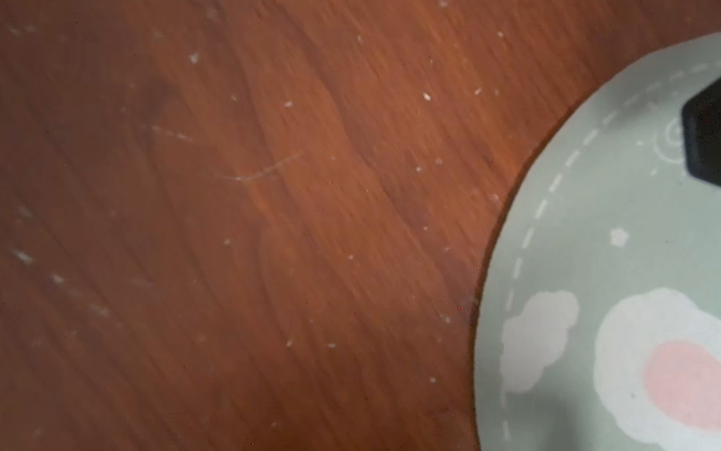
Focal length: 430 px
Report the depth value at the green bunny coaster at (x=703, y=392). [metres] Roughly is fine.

around 0.10 meters

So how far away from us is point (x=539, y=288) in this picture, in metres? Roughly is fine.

around 0.11 meters

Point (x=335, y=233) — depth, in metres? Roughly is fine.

around 0.11 meters

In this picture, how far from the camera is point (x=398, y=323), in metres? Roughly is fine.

around 0.11 meters

